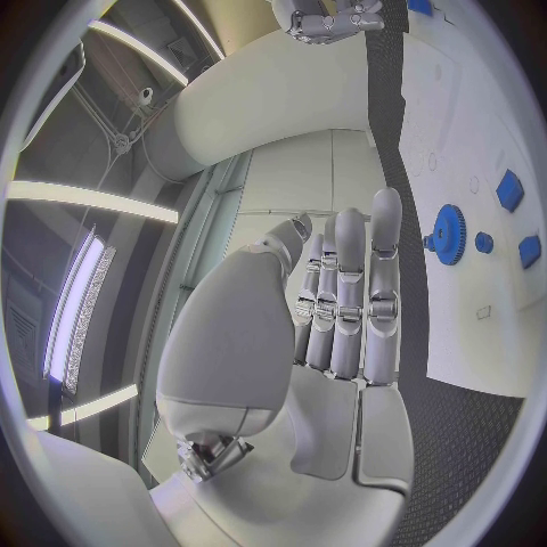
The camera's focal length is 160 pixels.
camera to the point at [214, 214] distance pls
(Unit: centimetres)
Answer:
183.3 centimetres.
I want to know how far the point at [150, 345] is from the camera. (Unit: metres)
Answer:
1.467 metres.
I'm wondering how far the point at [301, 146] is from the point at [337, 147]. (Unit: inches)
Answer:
13.4 inches.
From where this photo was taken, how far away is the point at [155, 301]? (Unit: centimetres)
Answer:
149.0 centimetres.
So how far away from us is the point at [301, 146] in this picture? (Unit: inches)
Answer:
49.3 inches.
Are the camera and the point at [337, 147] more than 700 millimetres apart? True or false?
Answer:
True.
